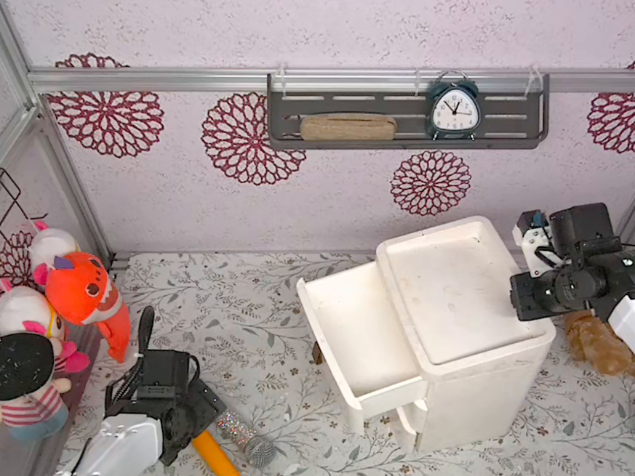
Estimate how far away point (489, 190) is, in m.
1.164
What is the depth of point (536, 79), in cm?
93.1
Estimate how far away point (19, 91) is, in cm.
93.3
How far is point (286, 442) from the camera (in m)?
0.947
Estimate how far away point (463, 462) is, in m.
0.927
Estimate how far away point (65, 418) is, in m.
0.865
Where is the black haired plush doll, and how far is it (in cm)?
(14, 369), 77.7 cm
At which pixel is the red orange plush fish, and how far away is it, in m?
(81, 291), 0.911 m
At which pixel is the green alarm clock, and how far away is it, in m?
(454, 108), 0.915 m
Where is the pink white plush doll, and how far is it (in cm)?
(28, 310), 87.4 cm
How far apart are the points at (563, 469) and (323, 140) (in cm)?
69.2
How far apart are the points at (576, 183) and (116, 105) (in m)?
0.932
